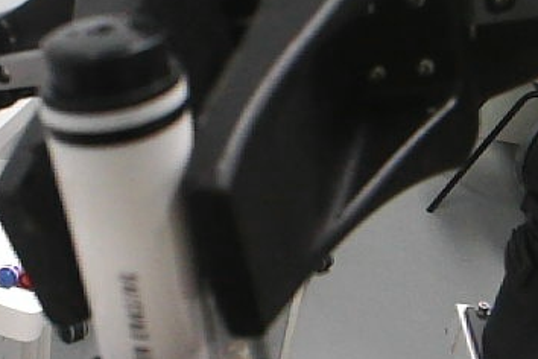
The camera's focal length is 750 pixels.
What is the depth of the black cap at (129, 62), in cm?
7.7
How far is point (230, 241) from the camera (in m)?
0.081
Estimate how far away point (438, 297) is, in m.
1.919
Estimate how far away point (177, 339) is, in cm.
8.4
